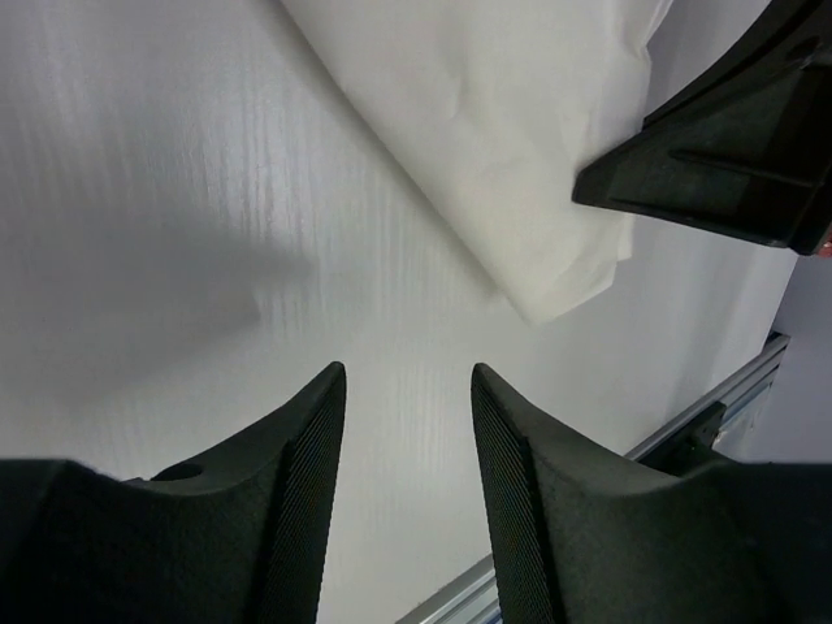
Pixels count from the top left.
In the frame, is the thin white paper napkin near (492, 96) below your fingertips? No.
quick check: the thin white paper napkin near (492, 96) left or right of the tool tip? Aligning the TCP with the thin white paper napkin requires a shift to the right.
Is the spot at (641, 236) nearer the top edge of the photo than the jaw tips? Yes.
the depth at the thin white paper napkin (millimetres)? From the viewpoint of this photo, the thin white paper napkin is 157 mm away.
